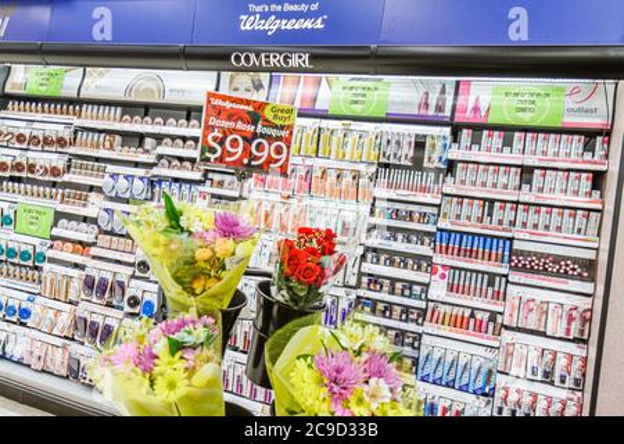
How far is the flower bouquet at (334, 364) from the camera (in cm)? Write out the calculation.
Opposite edges: (268, 377), (415, 377)
Real size ≈ 27.9 cm
Size in the image = 415 - 268 = 147 px
Focal length ≈ 500 px
Depth = focal length * real size / size in the image = 500 * 27.9 / 147 = 94.9 cm
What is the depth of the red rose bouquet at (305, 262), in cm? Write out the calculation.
Opposite edges: (307, 226), (307, 308)
Real size ≈ 24.6 cm
Size in the image = 308 - 226 = 82 px
Depth = focal length * real size / size in the image = 500 * 24.6 / 82 = 150.0 cm
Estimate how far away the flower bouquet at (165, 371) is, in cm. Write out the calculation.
Opposite edges: (89, 368), (222, 368)
Real size ≈ 26.0 cm
Size in the image = 222 - 89 = 133 px
Depth = focal length * real size / size in the image = 500 * 26.0 / 133 = 97.7 cm
